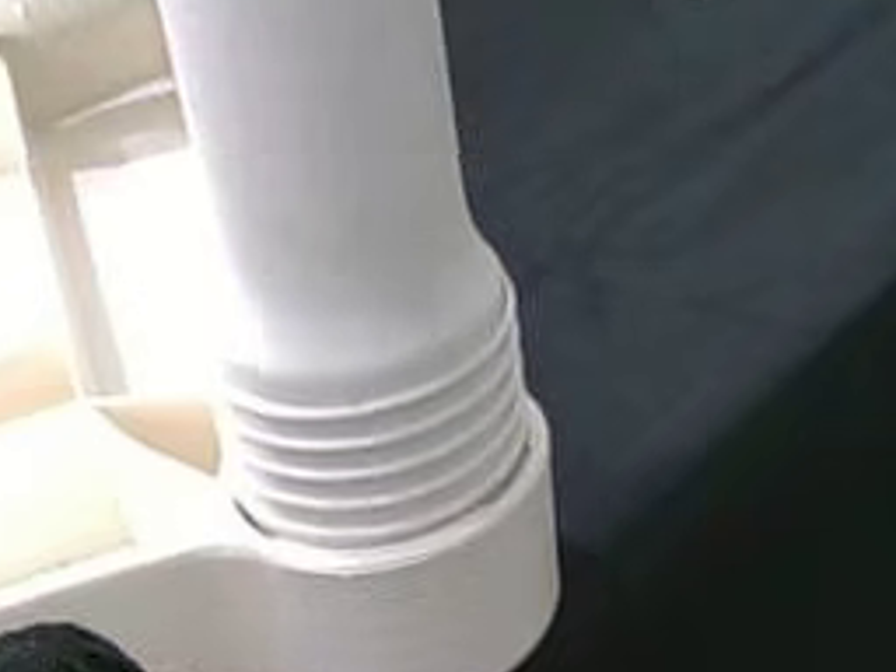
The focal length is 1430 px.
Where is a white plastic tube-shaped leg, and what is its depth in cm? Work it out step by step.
Position in the image: (379, 414)
Opposite edges: (192, 135), (447, 91)
Size in the image = sqrt((447 - 192)**2 + (135 - 91)**2) = 259 px
Physical size ~ 3.8 cm
Distance from the camera = focal length * physical size / size in the image = 1430 * 3.8 / 259 = 21.0 cm
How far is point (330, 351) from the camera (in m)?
0.210
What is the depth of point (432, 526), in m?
0.226
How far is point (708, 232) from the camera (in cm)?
37.0
